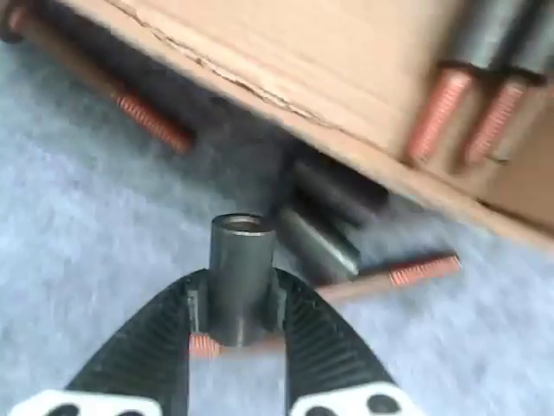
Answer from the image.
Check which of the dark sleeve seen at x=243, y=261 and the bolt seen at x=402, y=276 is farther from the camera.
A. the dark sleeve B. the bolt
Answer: B. the bolt
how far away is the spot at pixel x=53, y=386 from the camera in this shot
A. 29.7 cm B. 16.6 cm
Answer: B. 16.6 cm
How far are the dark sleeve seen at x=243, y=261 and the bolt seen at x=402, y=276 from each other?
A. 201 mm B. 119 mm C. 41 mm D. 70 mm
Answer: D. 70 mm
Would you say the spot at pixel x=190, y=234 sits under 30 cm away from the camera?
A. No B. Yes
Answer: B. Yes
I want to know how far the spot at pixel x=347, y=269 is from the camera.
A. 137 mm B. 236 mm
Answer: A. 137 mm
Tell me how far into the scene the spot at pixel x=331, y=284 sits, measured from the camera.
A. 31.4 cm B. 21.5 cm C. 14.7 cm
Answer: C. 14.7 cm
